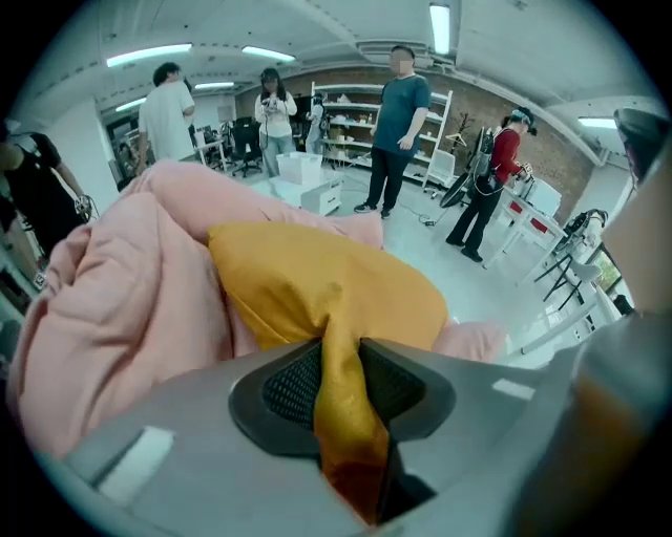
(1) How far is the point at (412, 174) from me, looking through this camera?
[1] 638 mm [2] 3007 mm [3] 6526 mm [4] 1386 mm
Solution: [2] 3007 mm
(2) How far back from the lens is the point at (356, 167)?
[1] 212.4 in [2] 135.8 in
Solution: [2] 135.8 in
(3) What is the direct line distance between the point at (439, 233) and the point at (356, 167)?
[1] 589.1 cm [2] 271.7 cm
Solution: [2] 271.7 cm
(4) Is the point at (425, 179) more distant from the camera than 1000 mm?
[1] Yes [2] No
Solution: [1] Yes
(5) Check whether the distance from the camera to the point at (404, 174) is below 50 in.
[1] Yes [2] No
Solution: [2] No
